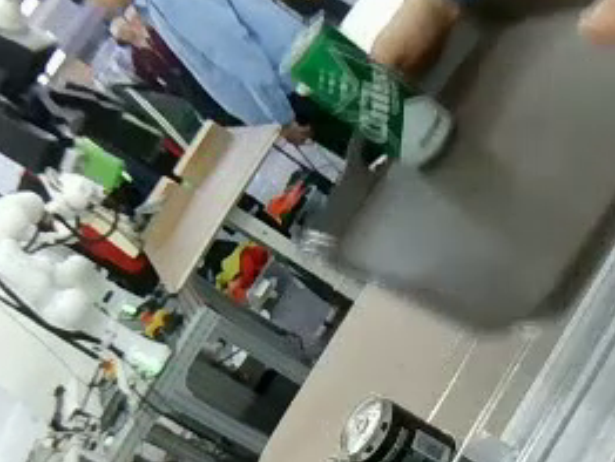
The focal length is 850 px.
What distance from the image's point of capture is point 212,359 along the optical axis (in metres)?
3.21

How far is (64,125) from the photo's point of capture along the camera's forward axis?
62.0 cm

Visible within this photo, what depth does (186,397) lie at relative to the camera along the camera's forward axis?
270.4 centimetres

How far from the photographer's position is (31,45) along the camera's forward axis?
2.002 ft

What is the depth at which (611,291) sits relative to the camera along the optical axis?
0.70 metres

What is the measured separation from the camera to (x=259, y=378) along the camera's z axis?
3.25m

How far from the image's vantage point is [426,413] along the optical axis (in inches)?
33.89

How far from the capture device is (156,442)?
2.92m

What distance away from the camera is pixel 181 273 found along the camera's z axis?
253.9 centimetres
